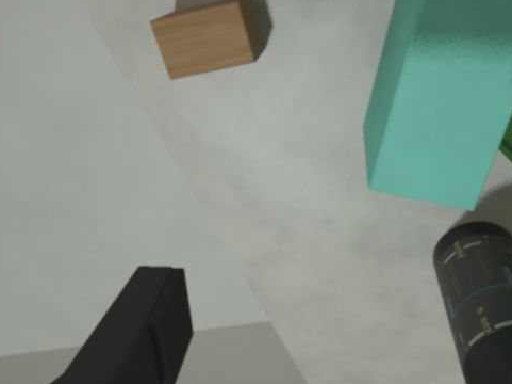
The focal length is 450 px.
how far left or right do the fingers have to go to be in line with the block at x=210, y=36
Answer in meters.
0.074 left
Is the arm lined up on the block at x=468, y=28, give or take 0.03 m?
No.
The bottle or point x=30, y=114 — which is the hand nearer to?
bottle
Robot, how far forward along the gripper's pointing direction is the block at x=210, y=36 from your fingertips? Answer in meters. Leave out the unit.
0.147
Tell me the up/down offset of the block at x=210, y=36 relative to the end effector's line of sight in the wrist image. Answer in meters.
0.037 up
